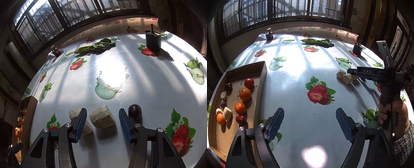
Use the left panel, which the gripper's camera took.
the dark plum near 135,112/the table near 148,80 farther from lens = table
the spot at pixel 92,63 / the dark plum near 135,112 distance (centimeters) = 20.0
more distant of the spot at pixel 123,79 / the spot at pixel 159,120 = spot at pixel 123,79
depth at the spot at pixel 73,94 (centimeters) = 19.3
